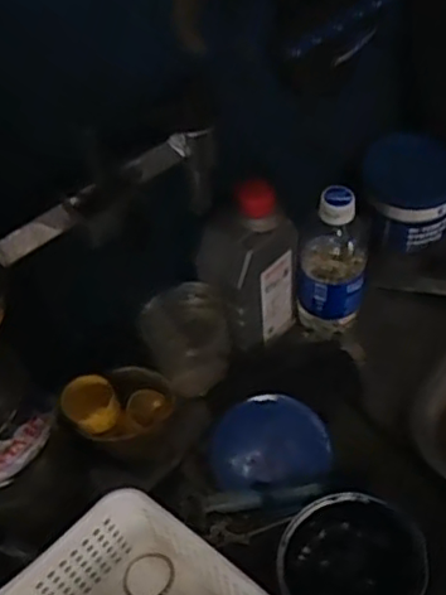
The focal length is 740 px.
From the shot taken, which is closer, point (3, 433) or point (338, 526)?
point (3, 433)

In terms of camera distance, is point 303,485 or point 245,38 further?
point 303,485

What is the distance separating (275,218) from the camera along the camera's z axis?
2.028ft

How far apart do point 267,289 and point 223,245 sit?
7.4cm

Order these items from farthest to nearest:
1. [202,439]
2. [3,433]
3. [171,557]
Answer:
[202,439], [171,557], [3,433]

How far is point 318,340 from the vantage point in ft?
2.368

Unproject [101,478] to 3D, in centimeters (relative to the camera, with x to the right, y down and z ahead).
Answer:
(-10.3, 15.7, 64.8)

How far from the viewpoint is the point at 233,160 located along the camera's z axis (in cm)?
58.0

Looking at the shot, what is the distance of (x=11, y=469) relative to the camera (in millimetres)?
456

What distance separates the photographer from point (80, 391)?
0.585 metres

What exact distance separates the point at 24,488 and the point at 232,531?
0.178 m

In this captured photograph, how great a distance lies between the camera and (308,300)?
0.689 m

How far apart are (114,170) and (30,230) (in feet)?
0.207

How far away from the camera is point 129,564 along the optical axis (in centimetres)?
56.8

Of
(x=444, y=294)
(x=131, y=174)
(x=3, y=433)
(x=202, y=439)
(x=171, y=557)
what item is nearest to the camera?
(x=3, y=433)

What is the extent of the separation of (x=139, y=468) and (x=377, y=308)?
12.02 inches

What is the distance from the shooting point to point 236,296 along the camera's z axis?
0.620 meters

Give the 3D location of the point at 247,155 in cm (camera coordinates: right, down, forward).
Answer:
(2.1, -11.1, 58.9)

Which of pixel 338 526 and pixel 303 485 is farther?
pixel 303 485

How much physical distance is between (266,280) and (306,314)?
98 millimetres

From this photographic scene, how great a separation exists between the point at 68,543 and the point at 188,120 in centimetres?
30.7

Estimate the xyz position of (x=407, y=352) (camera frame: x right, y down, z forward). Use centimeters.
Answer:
(20.5, 6.1, 79.5)

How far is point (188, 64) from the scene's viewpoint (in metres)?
0.512
